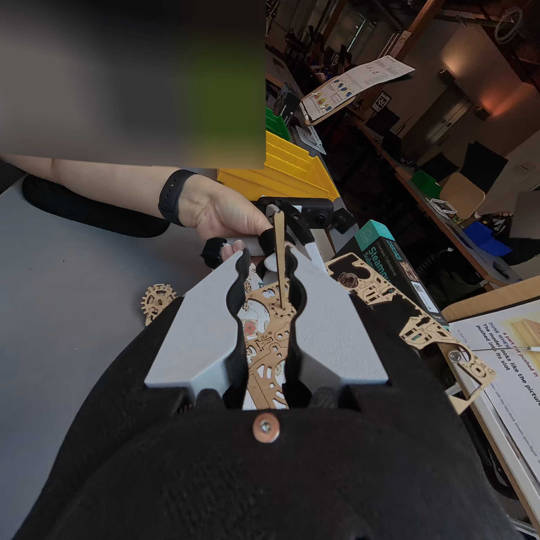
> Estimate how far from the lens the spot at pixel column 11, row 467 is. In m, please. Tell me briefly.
About 0.174 metres from the camera.
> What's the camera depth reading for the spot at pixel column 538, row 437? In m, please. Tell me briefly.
Roughly 0.236 metres.
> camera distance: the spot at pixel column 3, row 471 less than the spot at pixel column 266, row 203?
Yes.
